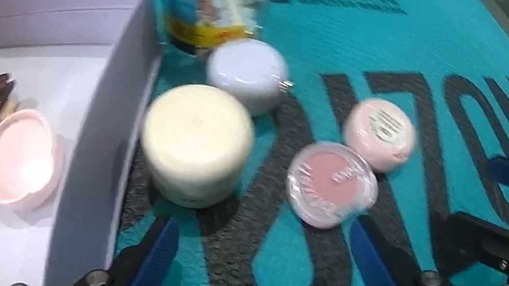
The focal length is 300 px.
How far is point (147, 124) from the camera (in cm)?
12.7
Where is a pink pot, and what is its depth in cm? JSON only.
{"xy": [17, 160], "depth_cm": 12.4}
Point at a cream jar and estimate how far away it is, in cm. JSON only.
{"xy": [196, 150], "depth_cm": 12.5}
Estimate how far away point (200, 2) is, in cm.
15.8
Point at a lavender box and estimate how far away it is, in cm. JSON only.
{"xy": [127, 96], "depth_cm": 14.8}
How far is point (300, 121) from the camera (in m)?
0.200
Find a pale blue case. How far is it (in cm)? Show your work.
Location: (248, 74)
Edge pixels: (217, 47), (280, 95)
Apparent size = √((280 - 217)² + (95 - 47)²) = 79 px
Real size ≈ 4.8 cm
Depth = focal length × real size / apparent size = 300 × 4.8 / 79 = 18.2 cm
